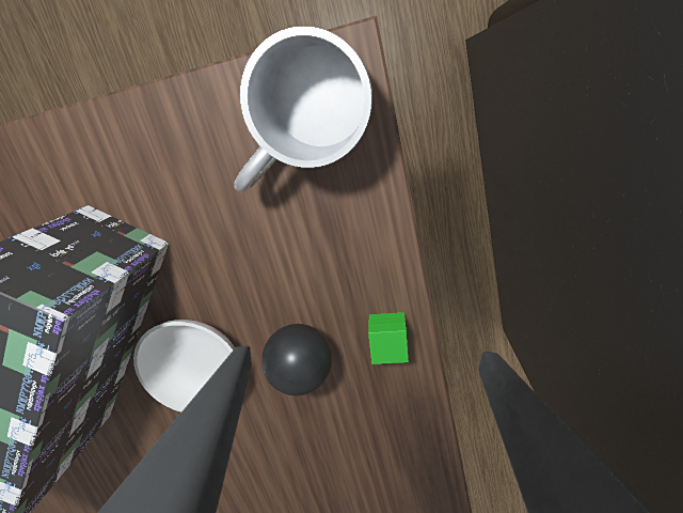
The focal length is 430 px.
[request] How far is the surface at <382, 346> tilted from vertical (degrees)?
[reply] 90 deg
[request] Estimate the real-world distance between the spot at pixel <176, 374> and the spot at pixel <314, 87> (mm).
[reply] 276 millimetres
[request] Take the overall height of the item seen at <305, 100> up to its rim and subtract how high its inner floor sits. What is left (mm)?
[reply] 63 millimetres
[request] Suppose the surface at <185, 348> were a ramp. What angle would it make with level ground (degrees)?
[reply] 0 deg
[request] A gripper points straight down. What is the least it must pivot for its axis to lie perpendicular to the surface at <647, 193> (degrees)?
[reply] 90 deg
